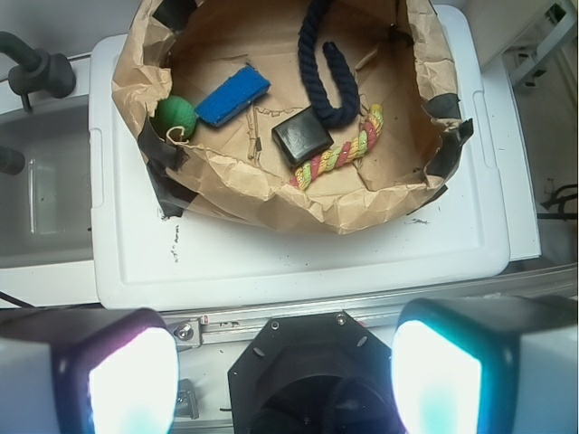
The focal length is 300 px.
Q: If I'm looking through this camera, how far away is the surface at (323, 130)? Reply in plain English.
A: From where the picture was taken, the surface at (323, 130) is about 27.4 cm away.
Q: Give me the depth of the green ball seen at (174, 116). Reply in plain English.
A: The distance between the lens and the green ball seen at (174, 116) is 26.8 cm.
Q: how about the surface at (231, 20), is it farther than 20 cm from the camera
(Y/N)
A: Y
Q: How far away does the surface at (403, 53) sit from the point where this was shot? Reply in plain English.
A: The estimated depth of the surface at (403, 53) from the camera is 26.6 cm.
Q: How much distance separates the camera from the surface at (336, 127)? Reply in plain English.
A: Seen from the camera, the surface at (336, 127) lies at a depth of 28.2 cm.
